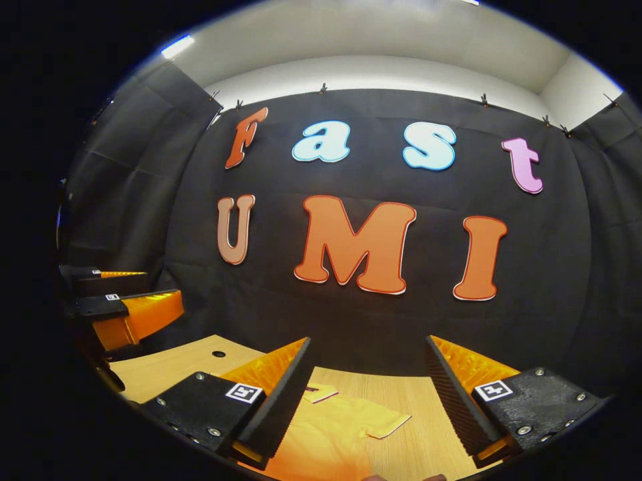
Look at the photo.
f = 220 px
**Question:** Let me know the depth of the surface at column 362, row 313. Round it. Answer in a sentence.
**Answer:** The distance from the camera to the surface at column 362, row 313 is 24 in.

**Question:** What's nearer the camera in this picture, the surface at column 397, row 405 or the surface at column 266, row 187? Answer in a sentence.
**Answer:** Of the two, the surface at column 397, row 405 and the surface at column 266, row 187, the one nearest the camera is the surface at column 397, row 405.

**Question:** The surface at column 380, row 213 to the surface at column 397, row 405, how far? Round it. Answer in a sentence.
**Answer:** The distance of the surface at column 380, row 213 from the surface at column 397, row 405 is about 26 in.

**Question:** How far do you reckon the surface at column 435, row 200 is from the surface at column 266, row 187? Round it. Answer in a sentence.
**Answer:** The surface at column 266, row 187 lies at a distance from the surface at column 435, row 200 of about 24 in.

